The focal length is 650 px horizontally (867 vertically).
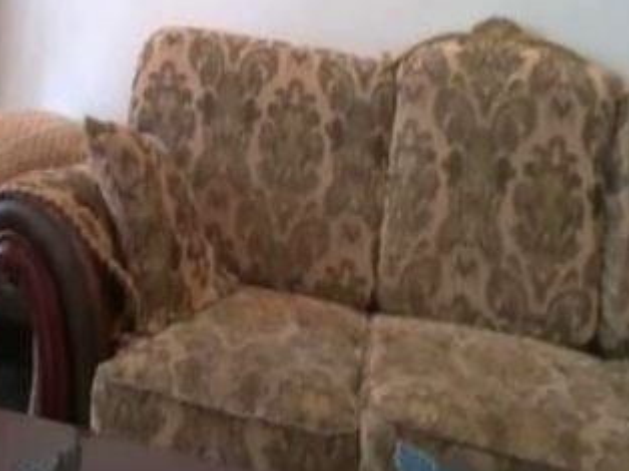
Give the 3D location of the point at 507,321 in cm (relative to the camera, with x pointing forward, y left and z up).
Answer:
(159.1, -43.0, -14.7)

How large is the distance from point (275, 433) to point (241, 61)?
854mm

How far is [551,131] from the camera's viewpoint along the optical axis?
163.6 centimetres

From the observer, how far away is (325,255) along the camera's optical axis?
165.7 cm

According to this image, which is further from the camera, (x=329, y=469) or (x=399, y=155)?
(x=399, y=155)

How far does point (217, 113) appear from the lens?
5.561 ft

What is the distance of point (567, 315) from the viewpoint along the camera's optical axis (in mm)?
1589

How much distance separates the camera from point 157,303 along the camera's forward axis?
1303 millimetres

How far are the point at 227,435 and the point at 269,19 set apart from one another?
3.588ft

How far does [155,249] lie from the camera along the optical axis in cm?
131.3

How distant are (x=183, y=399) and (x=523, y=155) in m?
0.943

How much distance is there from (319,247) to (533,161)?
517 millimetres

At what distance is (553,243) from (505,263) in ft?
0.358

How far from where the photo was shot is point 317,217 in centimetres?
166.6

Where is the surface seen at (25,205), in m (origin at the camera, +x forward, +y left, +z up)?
(1.182, 0.556, 0.045)

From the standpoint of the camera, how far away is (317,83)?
170.2 centimetres

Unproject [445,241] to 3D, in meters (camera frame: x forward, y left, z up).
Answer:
(1.635, -0.302, -0.010)

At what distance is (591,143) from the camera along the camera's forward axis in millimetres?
1628

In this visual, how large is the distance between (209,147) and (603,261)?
947 mm
